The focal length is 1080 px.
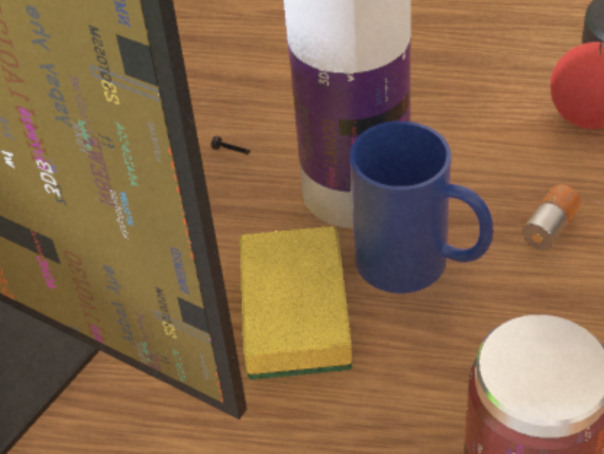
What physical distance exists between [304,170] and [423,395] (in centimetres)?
20.4

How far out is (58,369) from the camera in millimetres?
766

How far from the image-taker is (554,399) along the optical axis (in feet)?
1.886

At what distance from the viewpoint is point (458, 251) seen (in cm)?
78.8

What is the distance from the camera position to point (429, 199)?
29.09 inches

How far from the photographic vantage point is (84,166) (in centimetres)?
51.5

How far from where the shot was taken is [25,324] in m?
0.796

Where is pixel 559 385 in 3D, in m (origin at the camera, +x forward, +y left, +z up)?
(0.581, -0.139, -0.085)

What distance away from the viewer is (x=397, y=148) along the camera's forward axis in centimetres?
78.9

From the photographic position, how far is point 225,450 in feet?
2.369

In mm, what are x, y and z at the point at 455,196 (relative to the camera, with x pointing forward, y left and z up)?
(744, -106, 21)

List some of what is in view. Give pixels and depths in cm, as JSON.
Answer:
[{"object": "battery", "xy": [551, 216], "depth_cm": 81.2}]
